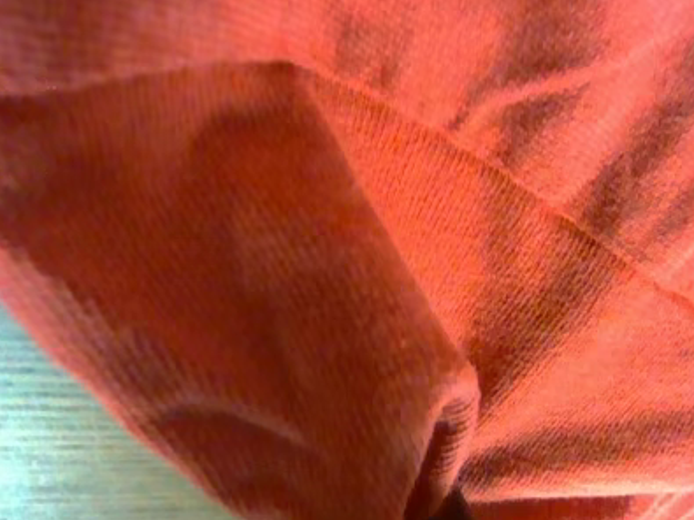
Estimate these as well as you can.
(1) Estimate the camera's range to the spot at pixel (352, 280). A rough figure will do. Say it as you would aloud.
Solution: eight centimetres
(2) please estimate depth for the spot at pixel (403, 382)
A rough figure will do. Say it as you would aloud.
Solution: eight centimetres
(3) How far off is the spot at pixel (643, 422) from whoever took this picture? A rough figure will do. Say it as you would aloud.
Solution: twelve centimetres
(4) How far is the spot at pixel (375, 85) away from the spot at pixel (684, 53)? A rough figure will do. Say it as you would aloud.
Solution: five centimetres
